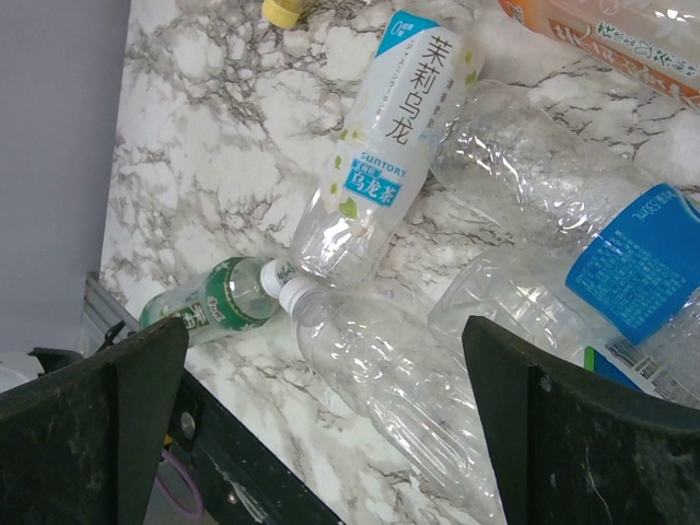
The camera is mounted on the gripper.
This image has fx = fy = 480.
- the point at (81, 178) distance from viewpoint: 71.9 cm
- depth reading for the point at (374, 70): 27.5 cm
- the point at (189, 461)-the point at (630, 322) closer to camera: The point at (630, 322)
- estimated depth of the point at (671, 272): 17.7 cm
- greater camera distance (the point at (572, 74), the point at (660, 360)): The point at (572, 74)
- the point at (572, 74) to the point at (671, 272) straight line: 13.6 cm
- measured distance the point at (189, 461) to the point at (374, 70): 47.8 cm
